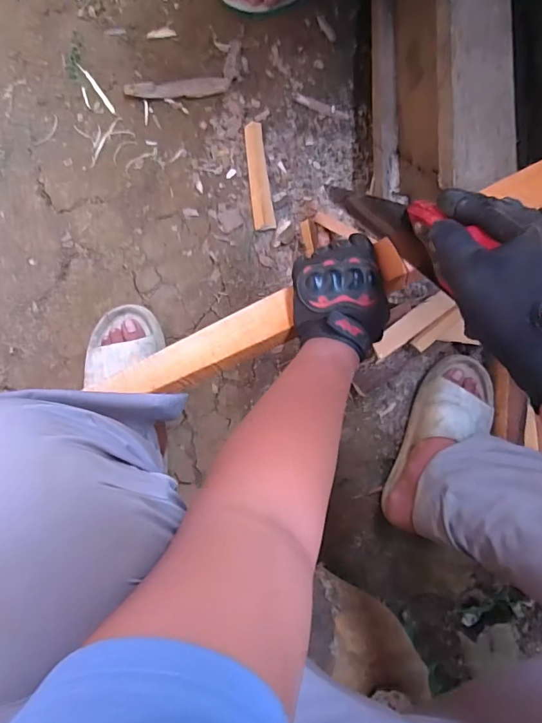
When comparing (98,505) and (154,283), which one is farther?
(154,283)

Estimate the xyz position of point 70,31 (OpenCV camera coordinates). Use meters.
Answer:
(-0.329, -0.541, 0.749)

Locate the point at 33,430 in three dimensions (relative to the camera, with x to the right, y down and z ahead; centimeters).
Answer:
(-12.0, 3.5, 23.1)

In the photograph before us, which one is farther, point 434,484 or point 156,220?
point 156,220

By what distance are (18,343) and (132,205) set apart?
28.9 cm

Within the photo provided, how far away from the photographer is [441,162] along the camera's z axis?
1.881ft

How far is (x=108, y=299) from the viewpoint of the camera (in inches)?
29.18

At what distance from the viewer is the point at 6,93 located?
74.5cm

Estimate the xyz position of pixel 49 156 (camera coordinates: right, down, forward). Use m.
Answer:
(-0.367, -0.340, 0.758)

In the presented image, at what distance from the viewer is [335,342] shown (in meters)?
0.463

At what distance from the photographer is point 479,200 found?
1.102 feet

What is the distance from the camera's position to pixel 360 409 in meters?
0.764

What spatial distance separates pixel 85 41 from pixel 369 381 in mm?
727

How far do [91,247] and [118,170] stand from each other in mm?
138

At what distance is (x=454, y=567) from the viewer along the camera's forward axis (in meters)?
0.752

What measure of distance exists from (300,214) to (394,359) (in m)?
0.290

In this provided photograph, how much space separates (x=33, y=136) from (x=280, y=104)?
16.40 inches

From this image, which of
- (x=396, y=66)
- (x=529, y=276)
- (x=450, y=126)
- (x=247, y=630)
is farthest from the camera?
(x=396, y=66)

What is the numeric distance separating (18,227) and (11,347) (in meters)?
0.197

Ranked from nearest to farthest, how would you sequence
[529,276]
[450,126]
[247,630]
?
1. [247,630]
2. [529,276]
3. [450,126]

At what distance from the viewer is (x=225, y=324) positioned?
0.535 metres

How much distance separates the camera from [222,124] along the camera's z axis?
0.772 m

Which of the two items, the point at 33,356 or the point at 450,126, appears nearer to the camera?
the point at 450,126
